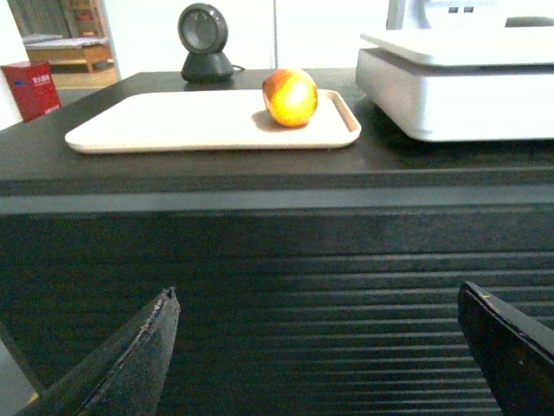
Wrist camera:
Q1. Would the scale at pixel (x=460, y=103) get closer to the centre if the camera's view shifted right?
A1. yes

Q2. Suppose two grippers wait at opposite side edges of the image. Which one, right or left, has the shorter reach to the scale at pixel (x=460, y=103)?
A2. right

